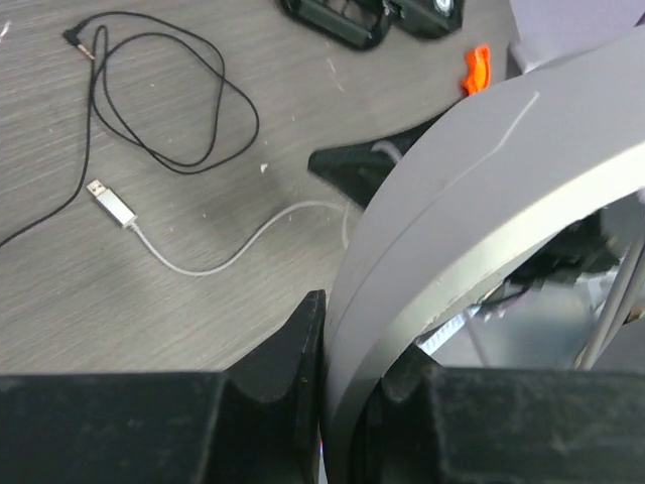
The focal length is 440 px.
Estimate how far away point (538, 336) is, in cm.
75.6
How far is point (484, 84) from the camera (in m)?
0.651
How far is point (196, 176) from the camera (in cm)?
43.4
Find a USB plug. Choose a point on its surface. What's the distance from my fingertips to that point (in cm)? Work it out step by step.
Where the fingertips would meet: at (340, 297), depth ≈ 14.9 cm
USB plug: at (108, 199), depth ≈ 38.7 cm
Forward = object depth - fingertip depth = 38.7 - 14.9 = 23.8 cm
Right of the fingertips ≈ -21.2 cm
Down from the fingertips ≈ -5.9 cm
Distance = √(forward² + right² + down²) = √(23.8² + (-21.2)² + (-5.9)²) = 32.4 cm
